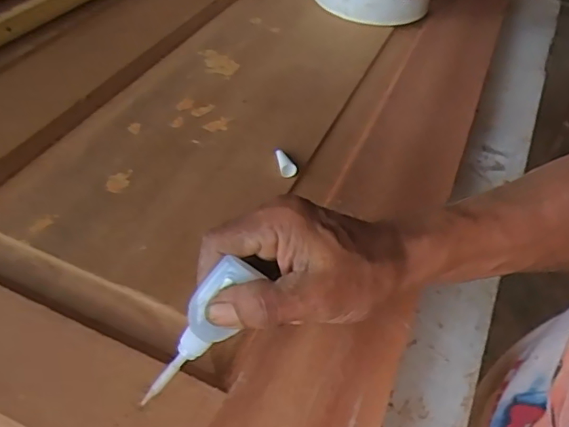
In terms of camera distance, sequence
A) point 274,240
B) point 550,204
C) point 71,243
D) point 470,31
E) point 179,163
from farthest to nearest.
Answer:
1. point 470,31
2. point 179,163
3. point 71,243
4. point 550,204
5. point 274,240

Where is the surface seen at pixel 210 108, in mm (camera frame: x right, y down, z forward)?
(-78, -111, 551)

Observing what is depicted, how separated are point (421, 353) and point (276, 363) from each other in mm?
126

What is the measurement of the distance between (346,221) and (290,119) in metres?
0.264

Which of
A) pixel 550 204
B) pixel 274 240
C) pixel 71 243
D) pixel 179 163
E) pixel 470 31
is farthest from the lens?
pixel 470 31

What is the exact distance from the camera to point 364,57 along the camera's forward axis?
0.663 meters

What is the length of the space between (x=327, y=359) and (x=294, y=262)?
9.3 cm

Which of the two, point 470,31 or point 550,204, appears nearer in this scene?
point 550,204

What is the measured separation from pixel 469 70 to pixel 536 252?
1.282 ft

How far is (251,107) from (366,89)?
14.9 cm

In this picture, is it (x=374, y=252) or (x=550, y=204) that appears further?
(x=550, y=204)

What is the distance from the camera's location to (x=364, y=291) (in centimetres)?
29.6

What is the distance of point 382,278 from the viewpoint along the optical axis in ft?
0.987

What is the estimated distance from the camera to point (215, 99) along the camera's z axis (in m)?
0.561

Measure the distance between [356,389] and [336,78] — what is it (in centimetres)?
38.9

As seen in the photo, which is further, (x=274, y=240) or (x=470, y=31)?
(x=470, y=31)

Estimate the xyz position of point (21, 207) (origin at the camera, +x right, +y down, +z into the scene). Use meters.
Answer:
(-0.218, -0.005, 0.434)

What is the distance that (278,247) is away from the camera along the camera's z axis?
0.984ft

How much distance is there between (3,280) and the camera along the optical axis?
38.2 centimetres

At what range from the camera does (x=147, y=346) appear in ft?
1.185

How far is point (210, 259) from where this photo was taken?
0.994ft

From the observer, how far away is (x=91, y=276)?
0.394 meters

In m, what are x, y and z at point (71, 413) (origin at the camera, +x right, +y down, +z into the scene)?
(-0.129, 0.121, 0.317)
